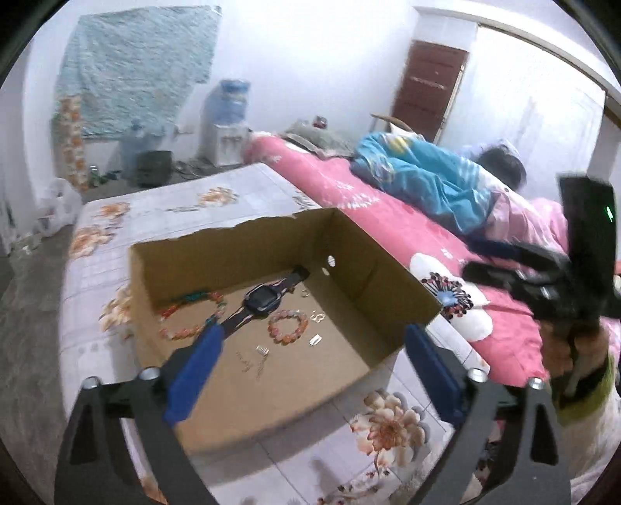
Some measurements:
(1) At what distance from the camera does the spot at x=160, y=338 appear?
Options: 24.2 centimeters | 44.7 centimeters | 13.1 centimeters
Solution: 24.2 centimeters
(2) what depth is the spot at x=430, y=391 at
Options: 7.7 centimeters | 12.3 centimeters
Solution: 7.7 centimeters
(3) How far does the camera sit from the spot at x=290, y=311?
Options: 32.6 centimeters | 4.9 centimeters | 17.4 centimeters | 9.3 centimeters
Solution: 32.6 centimeters
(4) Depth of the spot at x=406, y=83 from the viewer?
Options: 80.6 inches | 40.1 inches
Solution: 80.6 inches
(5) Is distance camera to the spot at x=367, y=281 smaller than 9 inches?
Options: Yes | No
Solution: No
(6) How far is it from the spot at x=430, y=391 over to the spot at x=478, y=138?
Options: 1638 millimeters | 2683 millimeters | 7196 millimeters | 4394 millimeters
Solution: 2683 millimeters
